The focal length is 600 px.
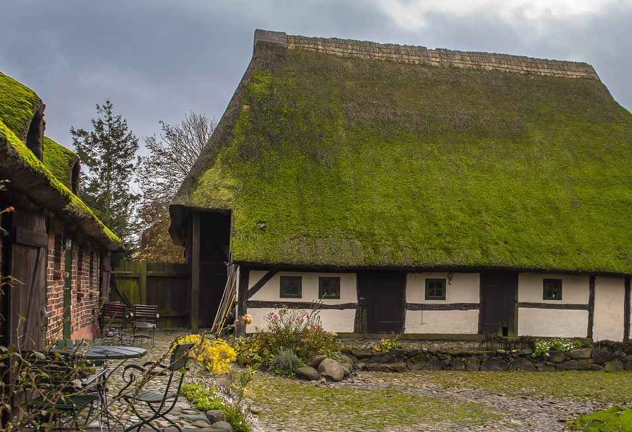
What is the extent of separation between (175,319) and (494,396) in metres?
10.1

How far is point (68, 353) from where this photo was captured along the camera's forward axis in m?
5.23

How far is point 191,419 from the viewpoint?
6.22m

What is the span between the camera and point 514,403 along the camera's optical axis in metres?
9.51

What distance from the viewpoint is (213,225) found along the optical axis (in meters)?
15.9

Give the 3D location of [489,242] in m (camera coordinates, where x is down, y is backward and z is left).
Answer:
(0.63, -13.83, -4.10)

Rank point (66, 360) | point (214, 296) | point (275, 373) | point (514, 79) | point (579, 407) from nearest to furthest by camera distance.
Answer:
1. point (66, 360)
2. point (579, 407)
3. point (275, 373)
4. point (214, 296)
5. point (514, 79)

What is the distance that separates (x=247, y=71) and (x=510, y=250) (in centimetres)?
872

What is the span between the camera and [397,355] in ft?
41.2

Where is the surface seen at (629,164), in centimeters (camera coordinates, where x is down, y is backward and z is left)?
(-151, -1693, -915)

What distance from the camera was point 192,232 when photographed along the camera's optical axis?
1470cm

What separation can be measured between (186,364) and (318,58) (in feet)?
46.7

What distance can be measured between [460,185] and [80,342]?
12072 mm

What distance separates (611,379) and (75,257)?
10.8 metres

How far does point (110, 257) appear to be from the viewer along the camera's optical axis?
1687 centimetres

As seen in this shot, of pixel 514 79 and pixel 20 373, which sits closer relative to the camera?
pixel 20 373

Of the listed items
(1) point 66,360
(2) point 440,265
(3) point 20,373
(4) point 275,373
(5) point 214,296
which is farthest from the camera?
(5) point 214,296

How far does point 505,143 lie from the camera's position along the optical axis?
54.8 ft

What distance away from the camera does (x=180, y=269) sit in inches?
682

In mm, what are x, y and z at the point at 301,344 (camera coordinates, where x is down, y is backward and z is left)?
(2552, -11833, 269)

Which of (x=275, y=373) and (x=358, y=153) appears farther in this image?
(x=358, y=153)

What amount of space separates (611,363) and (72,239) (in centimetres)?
1184

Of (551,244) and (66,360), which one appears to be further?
(551,244)
